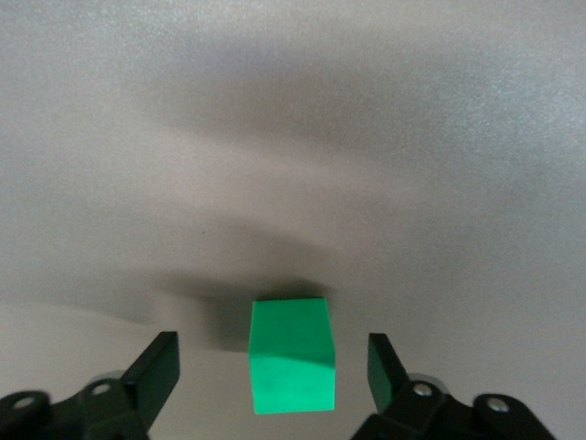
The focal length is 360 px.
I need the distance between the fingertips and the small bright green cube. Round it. roughly 1 in
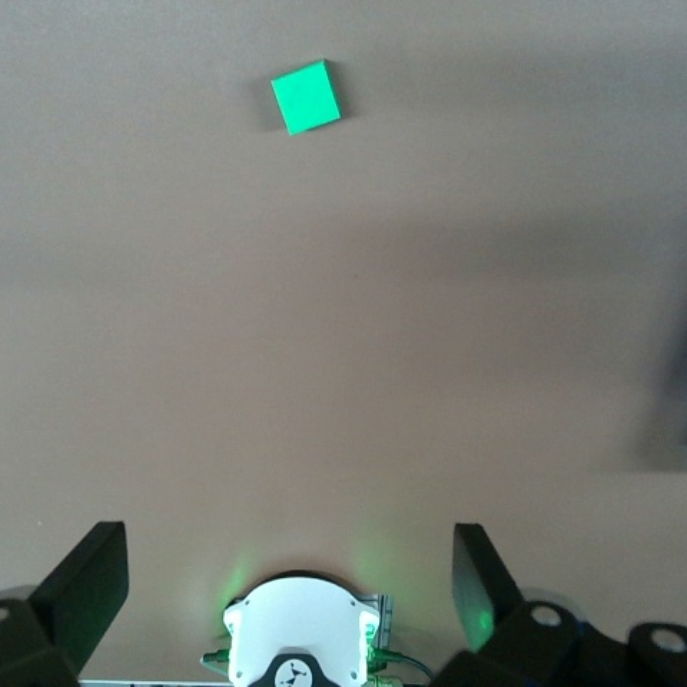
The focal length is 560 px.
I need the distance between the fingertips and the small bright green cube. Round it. roughly 11 in
